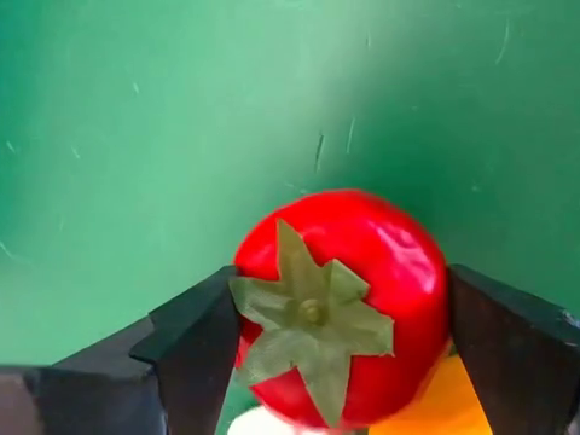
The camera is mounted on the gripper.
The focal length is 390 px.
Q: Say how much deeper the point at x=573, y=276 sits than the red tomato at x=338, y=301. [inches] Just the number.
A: 1.5
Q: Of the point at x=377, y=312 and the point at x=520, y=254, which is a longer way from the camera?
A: point at x=520, y=254
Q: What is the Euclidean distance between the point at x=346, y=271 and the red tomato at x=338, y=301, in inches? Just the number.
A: 0.3
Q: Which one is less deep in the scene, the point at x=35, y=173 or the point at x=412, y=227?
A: point at x=412, y=227
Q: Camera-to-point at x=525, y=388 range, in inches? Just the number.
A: 2.7
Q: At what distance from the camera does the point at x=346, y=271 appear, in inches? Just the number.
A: 3.5
